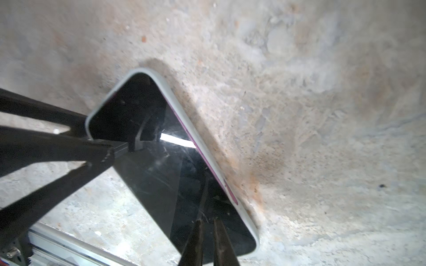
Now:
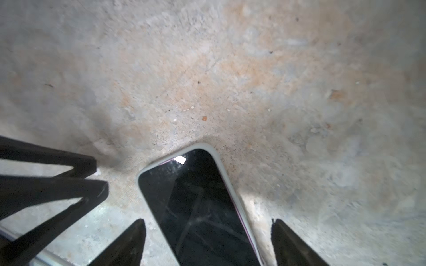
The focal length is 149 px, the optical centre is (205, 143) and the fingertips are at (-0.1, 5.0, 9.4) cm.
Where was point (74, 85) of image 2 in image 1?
[6, 34]
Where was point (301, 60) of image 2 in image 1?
out of view
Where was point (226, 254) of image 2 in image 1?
[194, 197]
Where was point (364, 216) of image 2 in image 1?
[352, 128]
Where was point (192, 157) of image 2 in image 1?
[132, 86]
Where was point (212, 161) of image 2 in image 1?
[155, 86]
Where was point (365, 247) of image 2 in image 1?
[356, 168]
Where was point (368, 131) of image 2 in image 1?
[347, 1]
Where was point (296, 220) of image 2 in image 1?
[269, 148]
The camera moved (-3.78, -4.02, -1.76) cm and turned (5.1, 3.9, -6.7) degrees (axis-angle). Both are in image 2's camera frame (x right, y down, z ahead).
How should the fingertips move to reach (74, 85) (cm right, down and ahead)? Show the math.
Same point in image 1: (6, 34)
Lens distortion: small
Corrected for the turn = (6, 34) rotated by (-5.1, -3.9, 6.7) degrees = (5, 21)
Disparity in x = 5 - 74 = -69 px
Pixels from centre = 5 - 205 = -200 px
Depth = (focal length * move right - pixels from centre * move ahead) / disparity = (149 * (-3.78) - (-200) * (-1.76)) / (-69) = (-563.22 - 352) / (-69) = -915.22 / (-69) = 13.3 cm
Right of the camera: about -11.7 cm
Down from the camera: about -4.9 cm
From the fingertips = (right, down, depth) - fingertips = (-11.7, -4.9, 13.3) - (-0.1, 5.0, 9.4) = (-11.6, -9.9, 3.9) cm
Between the fingers? no
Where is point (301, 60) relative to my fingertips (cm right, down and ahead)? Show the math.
Same point in image 1: out of view, so can't triangulate
Depth: about 9.6 cm
Right of the camera: about 6.1 cm
Down from the camera: about -5.0 cm
From the fingertips = (right, down, depth) - fingertips = (6.1, -5.0, 9.6) - (-0.1, 5.0, 9.4) = (6.2, -10.0, 0.2) cm
Between the fingers? no
